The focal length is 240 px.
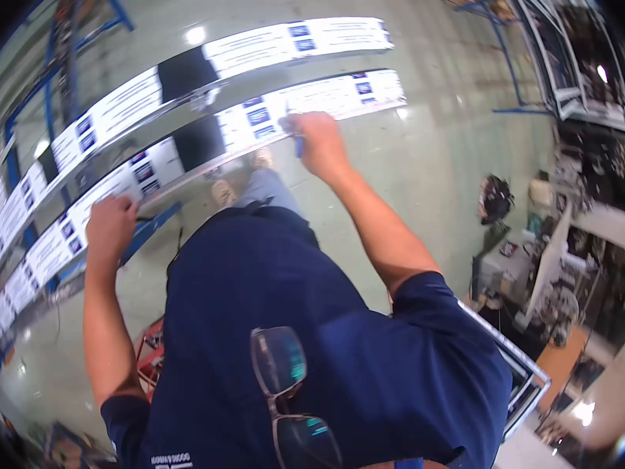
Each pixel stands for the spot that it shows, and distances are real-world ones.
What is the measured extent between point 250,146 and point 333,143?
15.9 centimetres

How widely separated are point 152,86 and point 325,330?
0.50 metres

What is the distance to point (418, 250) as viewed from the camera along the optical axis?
375mm

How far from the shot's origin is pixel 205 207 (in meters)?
1.25

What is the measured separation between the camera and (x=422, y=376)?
0.16m

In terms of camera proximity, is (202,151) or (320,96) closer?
(202,151)

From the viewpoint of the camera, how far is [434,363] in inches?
6.71

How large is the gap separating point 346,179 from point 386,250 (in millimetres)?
138

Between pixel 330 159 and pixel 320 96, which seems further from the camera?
pixel 320 96

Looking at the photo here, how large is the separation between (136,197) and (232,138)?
22.4cm

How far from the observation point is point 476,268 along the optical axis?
231.8 cm

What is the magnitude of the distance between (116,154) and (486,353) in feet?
5.49

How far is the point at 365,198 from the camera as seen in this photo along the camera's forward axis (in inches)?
15.90

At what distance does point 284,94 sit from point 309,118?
105mm

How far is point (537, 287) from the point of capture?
55.52 inches

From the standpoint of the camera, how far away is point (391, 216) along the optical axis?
39.6 centimetres

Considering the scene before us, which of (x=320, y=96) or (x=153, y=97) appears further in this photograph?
(x=320, y=96)

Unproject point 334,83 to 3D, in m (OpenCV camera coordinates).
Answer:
(0.047, -0.329, 0.446)

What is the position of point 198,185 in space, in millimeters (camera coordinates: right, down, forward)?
(-634, -275, 1214)

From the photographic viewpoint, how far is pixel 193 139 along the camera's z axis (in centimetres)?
39.6

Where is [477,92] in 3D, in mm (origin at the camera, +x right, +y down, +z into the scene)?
(1715, -1503, 1737)
